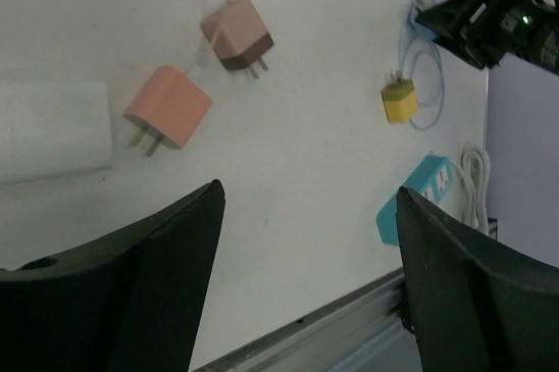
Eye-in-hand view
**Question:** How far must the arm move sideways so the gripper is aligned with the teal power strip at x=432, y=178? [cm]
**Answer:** 15.1 centimetres right, more or less.

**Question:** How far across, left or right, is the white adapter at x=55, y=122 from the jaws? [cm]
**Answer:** 14.1 centimetres left, more or less.

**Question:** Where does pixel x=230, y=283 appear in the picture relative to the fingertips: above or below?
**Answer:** In the picture, pixel x=230, y=283 is below the fingertips.

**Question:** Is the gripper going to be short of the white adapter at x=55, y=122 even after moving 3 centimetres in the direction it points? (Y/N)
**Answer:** Y

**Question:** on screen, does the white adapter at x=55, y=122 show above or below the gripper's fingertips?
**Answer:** The white adapter at x=55, y=122 appears above the gripper's fingertips in the photo.

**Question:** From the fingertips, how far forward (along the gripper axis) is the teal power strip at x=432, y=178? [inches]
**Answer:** 9.3 inches in the pointing direction.

